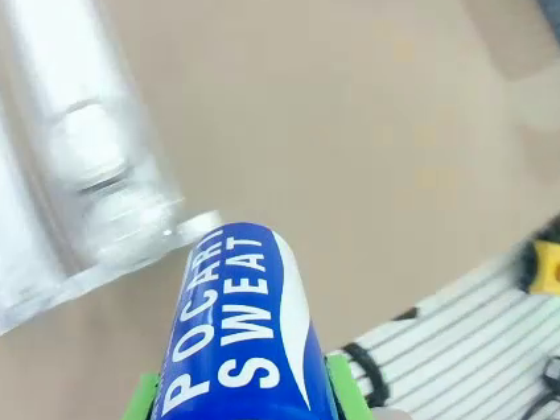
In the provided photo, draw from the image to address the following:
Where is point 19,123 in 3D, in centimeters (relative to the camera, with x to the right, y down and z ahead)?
(-24.0, -8.6, 39.4)

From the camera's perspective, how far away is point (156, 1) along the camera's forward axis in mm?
435

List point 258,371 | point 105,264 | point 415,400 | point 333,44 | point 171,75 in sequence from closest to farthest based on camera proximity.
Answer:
point 258,371
point 105,264
point 171,75
point 333,44
point 415,400

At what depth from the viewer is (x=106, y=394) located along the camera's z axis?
40.2cm

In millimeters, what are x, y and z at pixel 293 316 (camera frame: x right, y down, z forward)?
(4, 31, 139)

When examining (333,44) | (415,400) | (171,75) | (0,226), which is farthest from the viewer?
(415,400)

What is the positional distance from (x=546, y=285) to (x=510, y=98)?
29.0cm

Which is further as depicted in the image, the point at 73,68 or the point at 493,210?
the point at 493,210

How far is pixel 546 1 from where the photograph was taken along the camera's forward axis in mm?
552

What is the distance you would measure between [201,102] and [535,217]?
16.21 inches

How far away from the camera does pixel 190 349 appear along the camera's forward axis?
0.404ft

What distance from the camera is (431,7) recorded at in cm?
51.2

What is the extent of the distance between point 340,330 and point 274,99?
236mm

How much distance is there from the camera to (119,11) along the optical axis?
0.426 metres

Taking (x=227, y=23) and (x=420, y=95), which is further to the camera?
(x=420, y=95)

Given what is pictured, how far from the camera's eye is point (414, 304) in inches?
19.04

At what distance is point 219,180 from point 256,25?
16.3 centimetres

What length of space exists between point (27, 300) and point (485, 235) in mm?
482

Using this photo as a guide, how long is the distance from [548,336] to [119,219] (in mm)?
718

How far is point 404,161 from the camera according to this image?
489mm

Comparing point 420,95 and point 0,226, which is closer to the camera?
point 0,226

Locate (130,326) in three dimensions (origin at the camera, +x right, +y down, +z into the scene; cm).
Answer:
(-13.7, 10.6, 41.2)

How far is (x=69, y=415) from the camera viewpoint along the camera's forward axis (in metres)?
0.391
